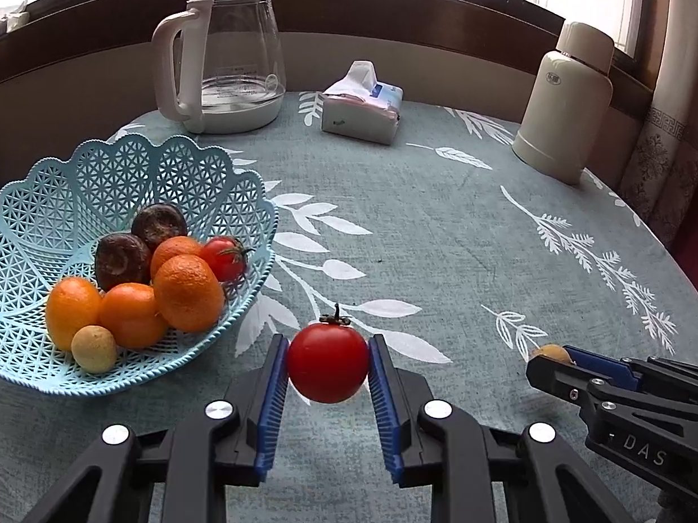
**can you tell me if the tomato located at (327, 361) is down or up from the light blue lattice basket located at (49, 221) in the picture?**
Down.

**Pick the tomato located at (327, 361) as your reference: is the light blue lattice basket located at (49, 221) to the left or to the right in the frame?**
Left.

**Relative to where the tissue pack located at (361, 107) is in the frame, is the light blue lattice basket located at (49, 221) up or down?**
Down.

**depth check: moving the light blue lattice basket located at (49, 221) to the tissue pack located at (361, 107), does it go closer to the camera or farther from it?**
Farther.

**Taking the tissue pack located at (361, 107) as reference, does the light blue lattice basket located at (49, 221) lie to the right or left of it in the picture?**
Left.

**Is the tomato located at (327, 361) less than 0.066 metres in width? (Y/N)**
Y.

